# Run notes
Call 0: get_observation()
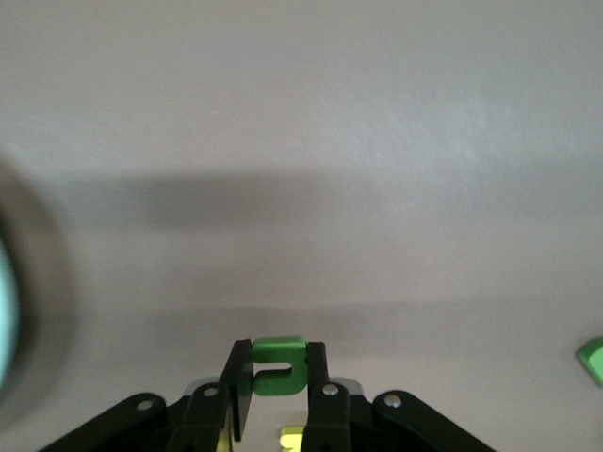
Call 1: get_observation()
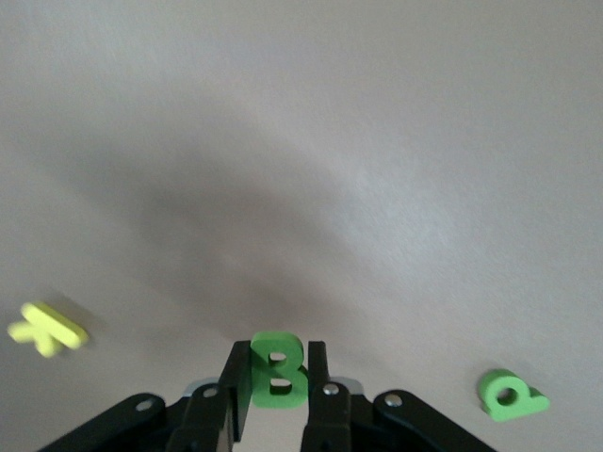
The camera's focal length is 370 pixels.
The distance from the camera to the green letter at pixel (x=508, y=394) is 201 millimetres.
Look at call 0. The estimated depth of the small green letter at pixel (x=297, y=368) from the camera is 146 millimetres.
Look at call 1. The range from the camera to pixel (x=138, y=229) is 198 millimetres.
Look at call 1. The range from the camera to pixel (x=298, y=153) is 194 millimetres.
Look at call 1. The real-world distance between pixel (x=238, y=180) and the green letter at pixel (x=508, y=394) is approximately 190 millimetres.
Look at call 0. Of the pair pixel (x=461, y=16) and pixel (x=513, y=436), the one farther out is pixel (x=513, y=436).
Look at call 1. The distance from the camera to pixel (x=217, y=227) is 197 millimetres.
